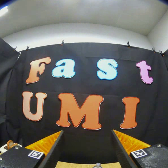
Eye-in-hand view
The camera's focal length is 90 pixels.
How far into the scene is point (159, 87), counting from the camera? around 65.2 cm
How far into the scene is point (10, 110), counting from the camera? around 73.8 cm
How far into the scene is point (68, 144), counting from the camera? around 58.7 cm
